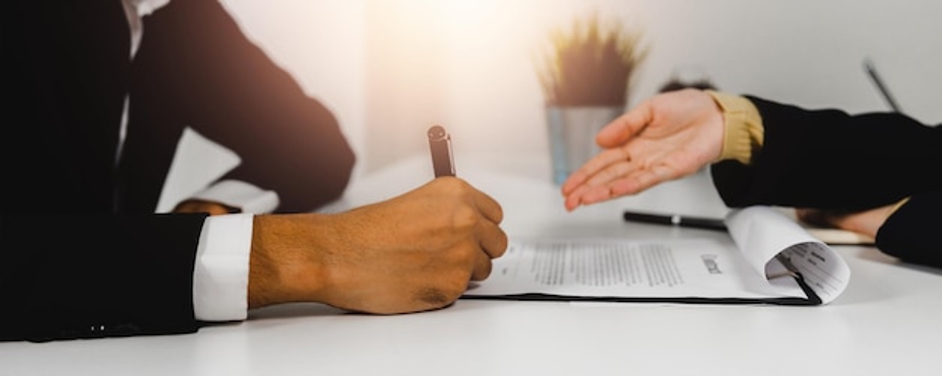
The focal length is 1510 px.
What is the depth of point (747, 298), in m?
0.994
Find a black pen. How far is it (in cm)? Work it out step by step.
Pixel: (676, 220)
Edge pixels: (625, 215), (726, 226)
Size in the image = √((726 - 625)² + (226 - 215)²) = 102 px
Real size ≈ 8.9 cm
Distance from the camera = focal length × real size / size in the image = 1510 × 8.9 / 102 = 131.8 cm
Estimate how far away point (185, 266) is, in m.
0.947
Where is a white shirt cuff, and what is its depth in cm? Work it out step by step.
Pixel: (223, 268)
Edge pixels: (215, 321), (230, 214)
Size in the image = √((230 - 215)² + (321 - 214)²) = 108 px
Real size ≈ 6.9 cm
Distance from the camera = focal length × real size / size in the image = 1510 × 6.9 / 108 = 96.5 cm
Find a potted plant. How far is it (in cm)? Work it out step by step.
Pixel: (586, 86)
Edge pixels: (556, 181), (605, 24)
Size in the image = √((605 - 556)² + (181 - 24)²) = 164 px
Real size ≈ 17.5 cm
Distance from the camera = focal length × real size / size in the image = 1510 × 17.5 / 164 = 161.1 cm
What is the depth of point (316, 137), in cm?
161.0
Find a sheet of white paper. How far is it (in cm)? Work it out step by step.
Pixel: (631, 269)
Edge pixels: (471, 288), (799, 288)
Size in the image = 799 - 471 = 328 px
Real size ≈ 23.8 cm
Distance from the camera = focal length × real size / size in the image = 1510 × 23.8 / 328 = 109.6 cm
